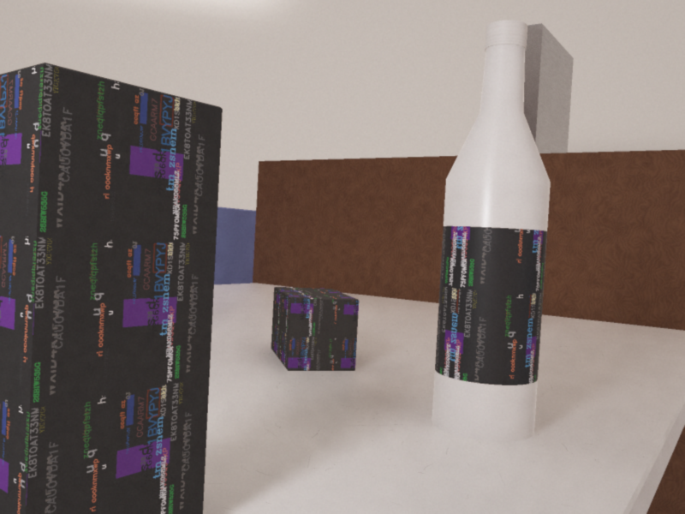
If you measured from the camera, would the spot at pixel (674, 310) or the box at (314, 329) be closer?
the box at (314, 329)
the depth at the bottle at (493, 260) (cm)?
approximately 44.2 centimetres
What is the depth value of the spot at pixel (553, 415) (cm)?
approximately 52.6 centimetres
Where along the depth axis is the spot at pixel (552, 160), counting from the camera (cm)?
approximately 131.0 centimetres
